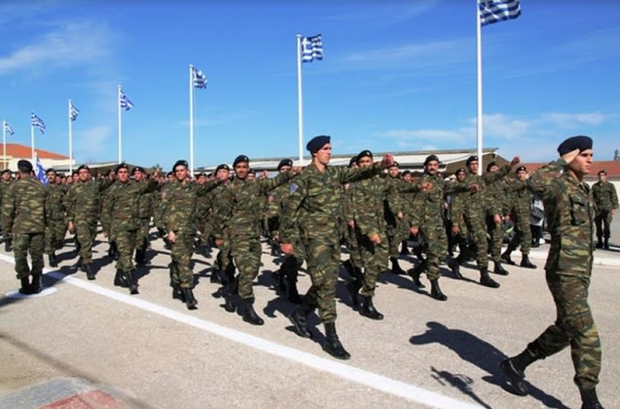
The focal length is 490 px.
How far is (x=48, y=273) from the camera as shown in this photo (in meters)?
9.33

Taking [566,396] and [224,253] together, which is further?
[224,253]

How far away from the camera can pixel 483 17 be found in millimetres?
12602

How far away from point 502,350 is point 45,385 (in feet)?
13.5

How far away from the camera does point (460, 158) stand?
967 inches

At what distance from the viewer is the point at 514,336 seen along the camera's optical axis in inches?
207

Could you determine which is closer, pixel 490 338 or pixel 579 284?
pixel 579 284

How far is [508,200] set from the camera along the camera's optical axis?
10102 mm

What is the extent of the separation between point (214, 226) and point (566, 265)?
511cm

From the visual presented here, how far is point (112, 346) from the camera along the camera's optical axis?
16.6 ft

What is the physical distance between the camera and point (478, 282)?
8164 mm

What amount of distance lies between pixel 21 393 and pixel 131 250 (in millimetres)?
4135

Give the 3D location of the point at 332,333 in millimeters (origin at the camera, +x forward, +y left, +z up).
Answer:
(4801, -222, -1262)

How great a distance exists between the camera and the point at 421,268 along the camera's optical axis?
301 inches

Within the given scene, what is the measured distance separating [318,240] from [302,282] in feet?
11.6

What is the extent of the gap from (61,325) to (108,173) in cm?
447

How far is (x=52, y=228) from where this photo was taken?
10.9m

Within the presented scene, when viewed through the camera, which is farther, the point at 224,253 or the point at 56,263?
the point at 56,263

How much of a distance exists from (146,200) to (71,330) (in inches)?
143

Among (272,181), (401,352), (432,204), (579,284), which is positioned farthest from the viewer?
(432,204)

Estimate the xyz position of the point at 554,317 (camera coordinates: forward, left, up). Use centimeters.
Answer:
(599, -298, -137)

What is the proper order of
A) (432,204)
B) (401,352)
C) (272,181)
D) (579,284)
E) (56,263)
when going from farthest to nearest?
1. (56,263)
2. (432,204)
3. (272,181)
4. (401,352)
5. (579,284)

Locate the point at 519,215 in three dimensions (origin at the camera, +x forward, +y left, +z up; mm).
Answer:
(9547, -4069, -216)
